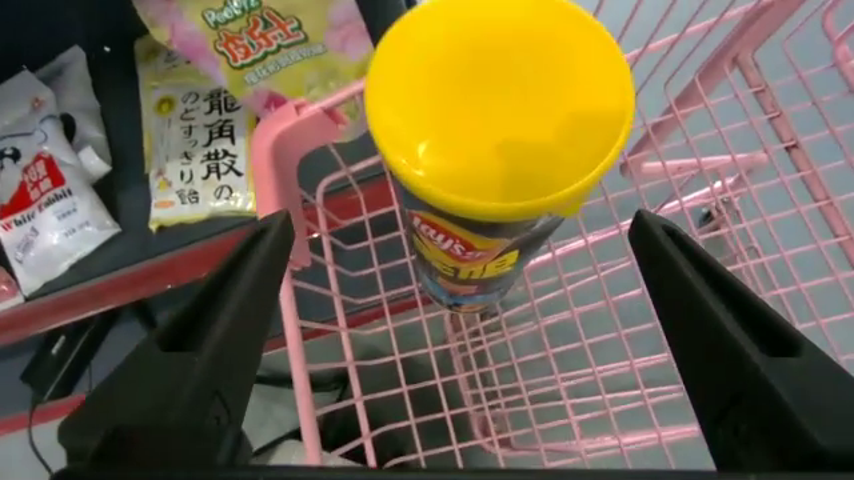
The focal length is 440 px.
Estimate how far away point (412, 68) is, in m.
0.101
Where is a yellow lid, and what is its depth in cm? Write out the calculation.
Location: (499, 92)
Edge pixels: (366, 110), (633, 110)
Apparent span = 633 - 366 = 267 px
True span ≈ 6.1 cm
Distance from the camera = focal length * true span / apparent span = 440 * 6.1 / 267 = 10.1 cm
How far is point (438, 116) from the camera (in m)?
0.100
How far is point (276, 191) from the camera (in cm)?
21.5
